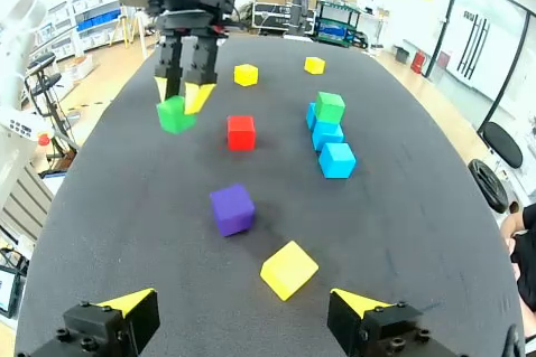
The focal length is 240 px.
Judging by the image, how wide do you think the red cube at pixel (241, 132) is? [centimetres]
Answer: Maybe 3.1cm.
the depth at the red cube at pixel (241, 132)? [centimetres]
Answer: The depth is 25.4cm.
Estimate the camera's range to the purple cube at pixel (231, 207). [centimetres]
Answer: Around 19.2cm.
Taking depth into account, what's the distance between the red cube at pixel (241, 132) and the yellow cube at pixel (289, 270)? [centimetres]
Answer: The distance is about 16.2cm.
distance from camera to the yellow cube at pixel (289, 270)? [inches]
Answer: 6.4in, roughly.
